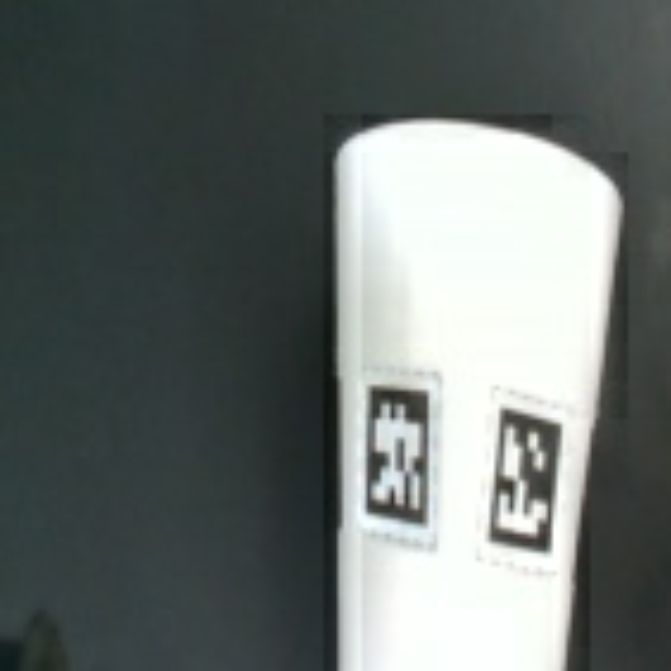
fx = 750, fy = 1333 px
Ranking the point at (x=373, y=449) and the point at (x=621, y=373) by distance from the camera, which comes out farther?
point at (x=621, y=373)

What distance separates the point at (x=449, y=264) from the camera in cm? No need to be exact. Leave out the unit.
19

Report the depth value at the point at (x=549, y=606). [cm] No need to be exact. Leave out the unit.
20

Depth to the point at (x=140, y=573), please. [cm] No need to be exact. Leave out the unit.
27

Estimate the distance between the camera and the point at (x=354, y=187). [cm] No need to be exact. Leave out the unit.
21

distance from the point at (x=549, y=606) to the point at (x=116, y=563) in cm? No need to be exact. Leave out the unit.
15

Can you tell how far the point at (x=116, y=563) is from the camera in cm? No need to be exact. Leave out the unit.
27

